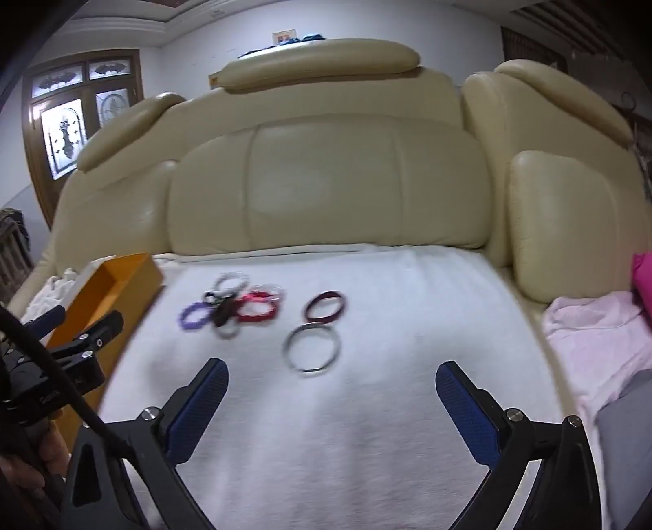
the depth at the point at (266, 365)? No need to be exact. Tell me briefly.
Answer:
Depth: 27 centimeters.
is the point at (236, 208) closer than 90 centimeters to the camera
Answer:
yep
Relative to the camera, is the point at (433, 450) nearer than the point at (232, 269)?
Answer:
yep
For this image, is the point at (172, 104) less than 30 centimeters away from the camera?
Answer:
nope
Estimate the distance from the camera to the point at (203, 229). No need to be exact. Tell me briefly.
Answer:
It's 45 centimeters away.
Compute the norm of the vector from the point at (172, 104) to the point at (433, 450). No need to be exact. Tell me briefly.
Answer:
Looks like 102 centimeters.
